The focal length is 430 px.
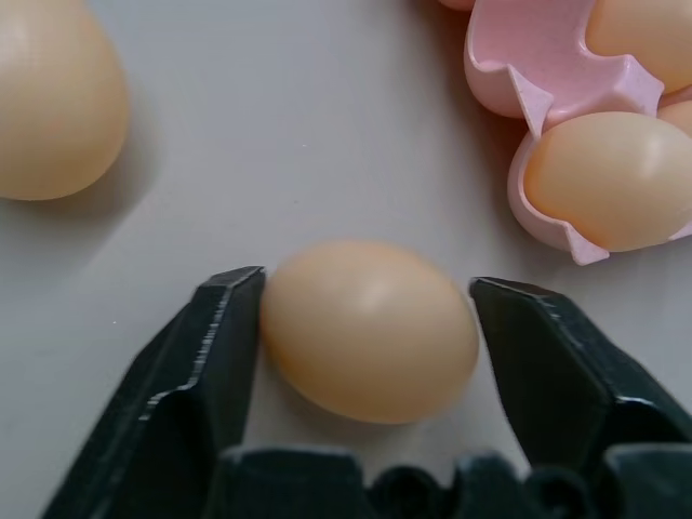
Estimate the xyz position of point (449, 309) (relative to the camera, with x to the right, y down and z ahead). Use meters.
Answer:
(0.022, 0.010, 0.085)

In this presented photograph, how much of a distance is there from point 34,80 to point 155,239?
0.04 metres

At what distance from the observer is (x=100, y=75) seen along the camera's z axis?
8.1 cm

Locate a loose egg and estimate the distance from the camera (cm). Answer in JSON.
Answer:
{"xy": [368, 331], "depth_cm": 7.8}

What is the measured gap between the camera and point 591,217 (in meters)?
0.11

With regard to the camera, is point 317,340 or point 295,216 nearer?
point 317,340

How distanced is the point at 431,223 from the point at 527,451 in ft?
0.22

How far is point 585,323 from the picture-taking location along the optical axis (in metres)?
0.07

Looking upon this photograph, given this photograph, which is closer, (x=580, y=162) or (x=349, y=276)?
(x=349, y=276)

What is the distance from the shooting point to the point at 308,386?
3.30 inches

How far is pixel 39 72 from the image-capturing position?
0.07 metres

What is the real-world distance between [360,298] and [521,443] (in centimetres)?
4.2

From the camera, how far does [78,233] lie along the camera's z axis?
9.8 centimetres

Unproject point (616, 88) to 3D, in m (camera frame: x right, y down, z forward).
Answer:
(0.080, -0.050, 0.122)

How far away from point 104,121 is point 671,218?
0.428 feet

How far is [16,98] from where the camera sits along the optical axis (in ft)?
0.24

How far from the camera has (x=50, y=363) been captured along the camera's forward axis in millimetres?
88

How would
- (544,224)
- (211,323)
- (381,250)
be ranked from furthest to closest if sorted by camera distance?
(544,224) > (381,250) > (211,323)
